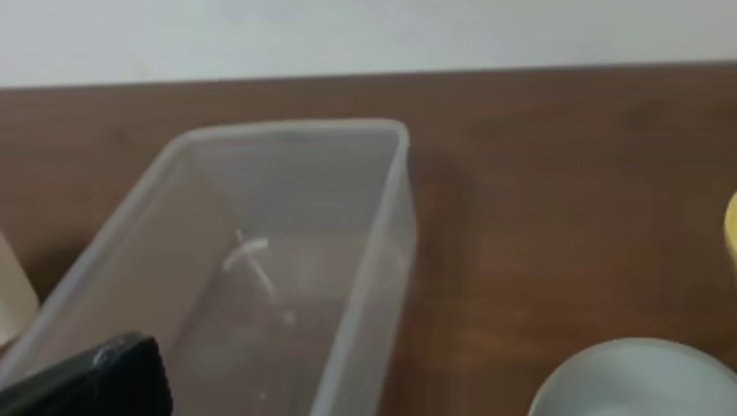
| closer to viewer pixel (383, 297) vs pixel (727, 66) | Pixel (383, 297). |
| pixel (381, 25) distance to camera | 655 mm. |
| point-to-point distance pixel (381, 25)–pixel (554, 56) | 173 mm. |
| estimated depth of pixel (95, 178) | 693 mm. |
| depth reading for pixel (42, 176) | 722 mm. |
